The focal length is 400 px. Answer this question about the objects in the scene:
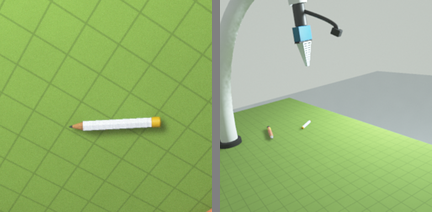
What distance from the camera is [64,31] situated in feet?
1.195

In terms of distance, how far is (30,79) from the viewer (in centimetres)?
38.7

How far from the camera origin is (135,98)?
15.25 inches

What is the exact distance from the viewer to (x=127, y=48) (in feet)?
1.203

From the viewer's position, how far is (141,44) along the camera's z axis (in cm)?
36.4

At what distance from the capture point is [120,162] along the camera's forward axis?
0.421 metres

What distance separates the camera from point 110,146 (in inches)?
16.28

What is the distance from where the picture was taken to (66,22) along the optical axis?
1.184ft
